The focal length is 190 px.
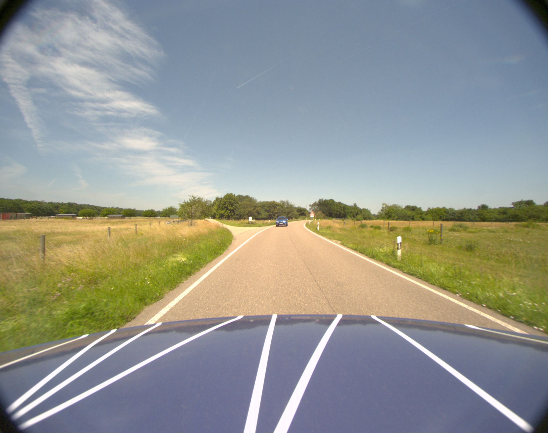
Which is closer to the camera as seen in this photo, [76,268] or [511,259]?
[76,268]

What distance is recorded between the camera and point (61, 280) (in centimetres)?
463

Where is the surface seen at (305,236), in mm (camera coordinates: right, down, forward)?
(2484, 1497, 15864)

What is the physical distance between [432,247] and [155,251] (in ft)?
51.7

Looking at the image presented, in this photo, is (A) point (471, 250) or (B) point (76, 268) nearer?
(B) point (76, 268)

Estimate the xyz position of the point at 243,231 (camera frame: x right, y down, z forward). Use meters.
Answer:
(-3.70, 1.51, 22.24)

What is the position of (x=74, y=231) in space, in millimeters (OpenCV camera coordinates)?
(-20110, 1329, 19294)

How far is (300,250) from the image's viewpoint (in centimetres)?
933

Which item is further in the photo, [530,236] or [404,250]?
[530,236]

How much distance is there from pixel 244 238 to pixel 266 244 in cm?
449

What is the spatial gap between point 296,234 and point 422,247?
906 centimetres

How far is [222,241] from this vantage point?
10975mm

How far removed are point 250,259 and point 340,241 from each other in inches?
342

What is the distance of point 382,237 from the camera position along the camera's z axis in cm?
1764

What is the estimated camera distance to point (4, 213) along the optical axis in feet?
219

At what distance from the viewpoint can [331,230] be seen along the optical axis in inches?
853

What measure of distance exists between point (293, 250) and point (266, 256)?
165 centimetres

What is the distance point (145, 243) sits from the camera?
11.1 meters

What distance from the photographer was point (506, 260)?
8692mm

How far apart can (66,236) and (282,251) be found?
704 inches

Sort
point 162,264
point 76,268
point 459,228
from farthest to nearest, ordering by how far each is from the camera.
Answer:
1. point 459,228
2. point 162,264
3. point 76,268

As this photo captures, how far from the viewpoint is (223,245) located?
10.5 m

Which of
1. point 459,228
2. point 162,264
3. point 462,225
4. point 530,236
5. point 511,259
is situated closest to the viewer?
point 162,264
